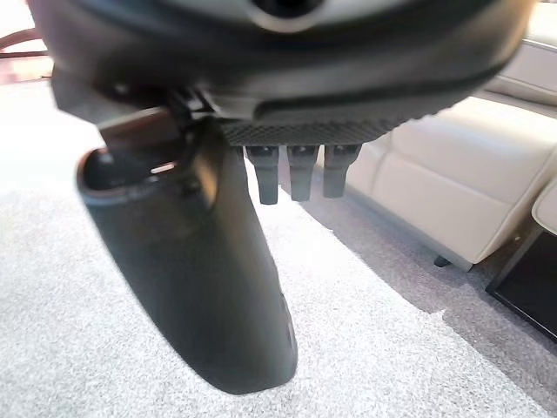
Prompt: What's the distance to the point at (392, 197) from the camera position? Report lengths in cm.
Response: 64.4 cm

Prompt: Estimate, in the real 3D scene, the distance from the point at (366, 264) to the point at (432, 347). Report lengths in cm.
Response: 21.5 cm

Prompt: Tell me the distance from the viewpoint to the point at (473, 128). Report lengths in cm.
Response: 46.6 cm

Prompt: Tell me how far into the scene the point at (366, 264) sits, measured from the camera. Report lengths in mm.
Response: 641 mm

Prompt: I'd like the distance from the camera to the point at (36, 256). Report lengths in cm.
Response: 65.6 cm

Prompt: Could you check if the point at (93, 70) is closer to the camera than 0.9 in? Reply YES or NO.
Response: NO

